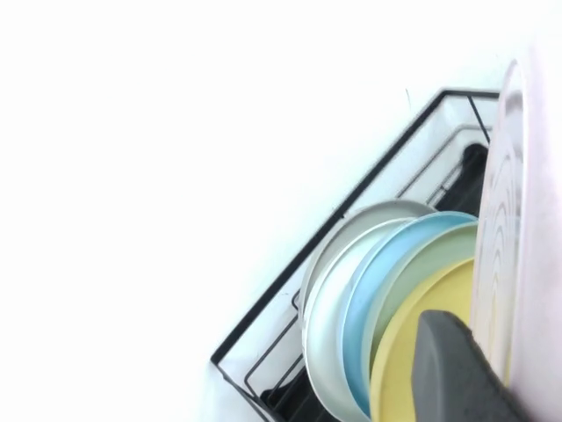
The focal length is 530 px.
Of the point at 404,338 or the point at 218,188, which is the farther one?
the point at 218,188

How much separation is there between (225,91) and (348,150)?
0.150 meters

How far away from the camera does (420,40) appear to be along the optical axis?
56.9 centimetres

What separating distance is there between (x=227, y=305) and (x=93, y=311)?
0.420 feet

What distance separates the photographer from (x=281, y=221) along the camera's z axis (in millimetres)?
543

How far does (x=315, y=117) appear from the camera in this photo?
1.763ft

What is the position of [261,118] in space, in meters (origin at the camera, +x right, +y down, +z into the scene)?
(-0.016, -0.096, 0.508)

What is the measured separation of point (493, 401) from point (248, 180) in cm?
44.5

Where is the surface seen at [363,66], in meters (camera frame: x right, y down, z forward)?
(0.089, -0.157, 0.548)

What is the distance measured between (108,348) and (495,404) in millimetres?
461

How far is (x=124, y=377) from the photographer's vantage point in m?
0.502

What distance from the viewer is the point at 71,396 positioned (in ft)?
1.584

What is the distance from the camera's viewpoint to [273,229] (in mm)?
540

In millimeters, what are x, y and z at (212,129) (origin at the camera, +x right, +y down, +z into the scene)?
(-60, -81, 486)

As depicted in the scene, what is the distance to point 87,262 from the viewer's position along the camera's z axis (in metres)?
0.465

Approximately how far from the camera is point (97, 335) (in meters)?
0.481

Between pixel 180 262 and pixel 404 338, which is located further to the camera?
pixel 180 262

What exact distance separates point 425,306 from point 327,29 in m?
0.287

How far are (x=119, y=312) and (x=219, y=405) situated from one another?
0.512ft

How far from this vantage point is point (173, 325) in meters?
0.511

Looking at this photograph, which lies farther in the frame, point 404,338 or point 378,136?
point 378,136
